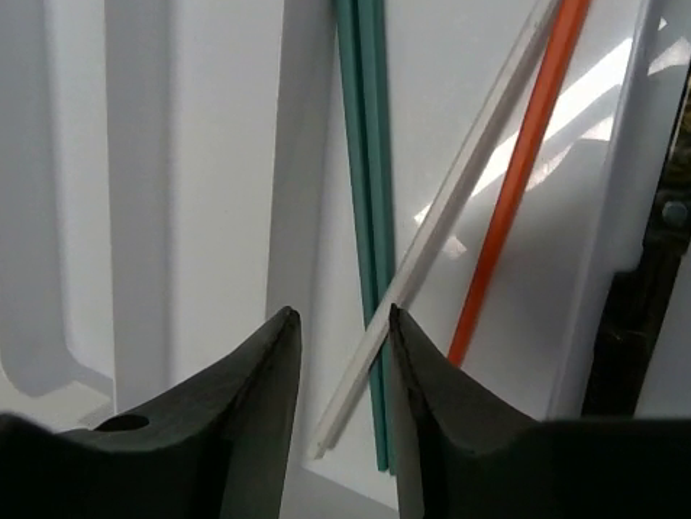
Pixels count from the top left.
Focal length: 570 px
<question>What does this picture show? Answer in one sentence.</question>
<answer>A dark two-fingered gripper is held over a white container with thin green, white and orange sticks lying inside.</answer>
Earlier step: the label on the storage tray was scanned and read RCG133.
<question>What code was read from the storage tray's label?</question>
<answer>RCG133</answer>
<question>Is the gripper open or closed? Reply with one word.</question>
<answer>Open</answer>
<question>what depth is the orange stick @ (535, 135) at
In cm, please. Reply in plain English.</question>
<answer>That's 17.4 cm.</answer>
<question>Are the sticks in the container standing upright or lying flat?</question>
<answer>Lying flat</answer>
